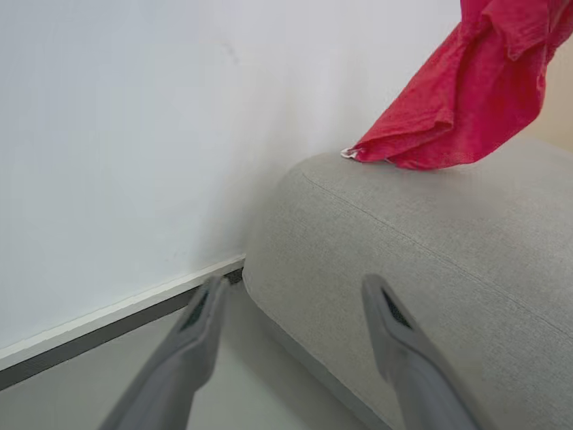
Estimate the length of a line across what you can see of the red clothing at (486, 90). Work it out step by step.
Real span ~ 14.0 cm
Edges: (435, 52), (530, 122)
Apparent span = sqrt((530 - 435)**2 + (122 - 52)**2) = 118 px
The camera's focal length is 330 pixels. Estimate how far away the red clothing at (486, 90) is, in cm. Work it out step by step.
Distance from the camera = focal length * real span / apparent span = 330 * 14.0 / 118 = 39.2 cm
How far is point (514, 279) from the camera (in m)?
0.33
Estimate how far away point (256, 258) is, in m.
0.51
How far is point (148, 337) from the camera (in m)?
0.57
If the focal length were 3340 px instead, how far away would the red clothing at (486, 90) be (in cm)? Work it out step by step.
Distance from the camera = focal length * real span / apparent span = 3340 * 14.0 / 118 = 396.3 cm
